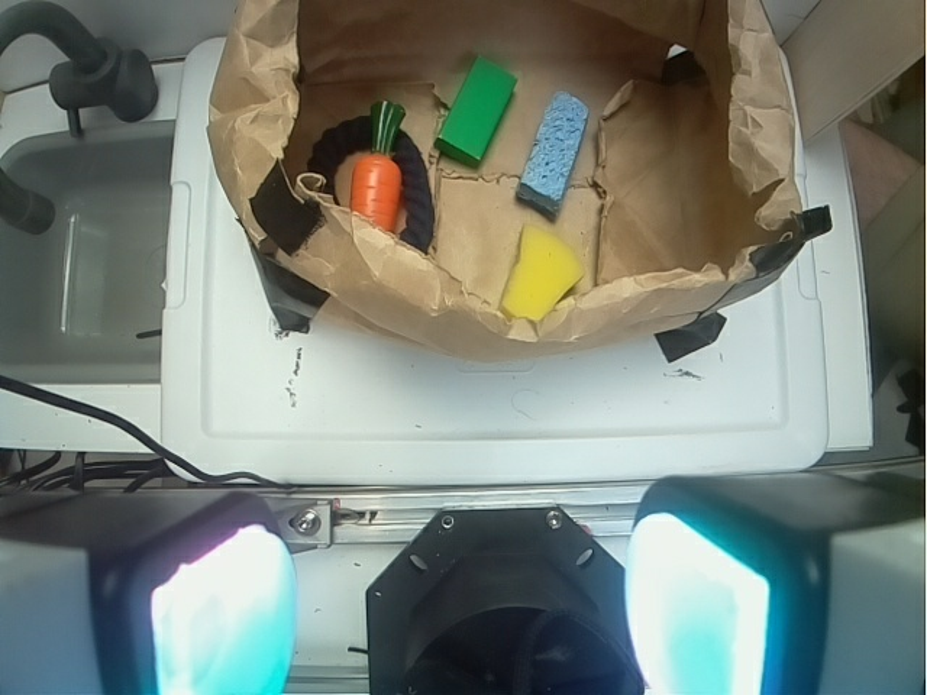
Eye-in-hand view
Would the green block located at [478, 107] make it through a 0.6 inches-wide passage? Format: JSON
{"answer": false}
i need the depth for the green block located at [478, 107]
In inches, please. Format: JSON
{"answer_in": 11.1}
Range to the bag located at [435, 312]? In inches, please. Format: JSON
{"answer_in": 6.7}
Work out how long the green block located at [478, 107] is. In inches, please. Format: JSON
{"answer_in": 2.5}
